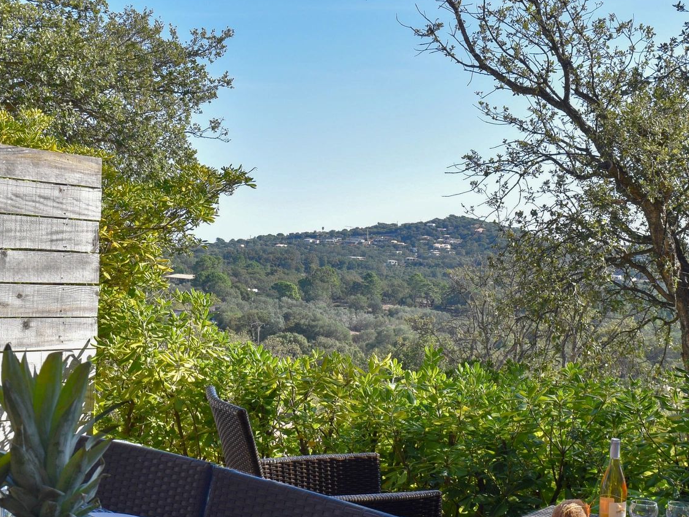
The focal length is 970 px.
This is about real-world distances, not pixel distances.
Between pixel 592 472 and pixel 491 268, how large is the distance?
5.49 metres

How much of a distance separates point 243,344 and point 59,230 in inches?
40.8

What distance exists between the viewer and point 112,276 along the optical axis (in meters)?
5.20

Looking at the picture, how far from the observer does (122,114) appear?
12558 millimetres

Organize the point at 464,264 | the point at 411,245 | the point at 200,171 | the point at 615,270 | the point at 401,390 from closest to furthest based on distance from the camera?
the point at 401,390 → the point at 200,171 → the point at 615,270 → the point at 464,264 → the point at 411,245

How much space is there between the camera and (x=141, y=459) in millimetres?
2164

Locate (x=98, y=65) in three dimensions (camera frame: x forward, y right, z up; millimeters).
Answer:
(12210, -3064, 2388)

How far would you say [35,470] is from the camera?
1.15 meters

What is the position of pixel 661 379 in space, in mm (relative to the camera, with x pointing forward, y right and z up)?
(4052, 1313, -508)

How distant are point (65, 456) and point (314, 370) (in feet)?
10.4

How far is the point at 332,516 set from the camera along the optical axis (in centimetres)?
177

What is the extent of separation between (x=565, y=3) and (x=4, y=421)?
21.0 ft

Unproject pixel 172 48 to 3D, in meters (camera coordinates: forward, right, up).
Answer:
(13.77, -2.42, 2.91)

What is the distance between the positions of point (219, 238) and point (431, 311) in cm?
306

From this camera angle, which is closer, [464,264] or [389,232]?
[464,264]

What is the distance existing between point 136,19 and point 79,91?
7.16 feet

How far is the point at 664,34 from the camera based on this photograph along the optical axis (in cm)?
810

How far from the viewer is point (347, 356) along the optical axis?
4380 mm

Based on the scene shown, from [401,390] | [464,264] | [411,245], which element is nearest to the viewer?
[401,390]

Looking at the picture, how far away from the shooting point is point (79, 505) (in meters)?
1.18

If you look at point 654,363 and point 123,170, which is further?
point 123,170

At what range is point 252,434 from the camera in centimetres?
303

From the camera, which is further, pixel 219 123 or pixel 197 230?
pixel 219 123
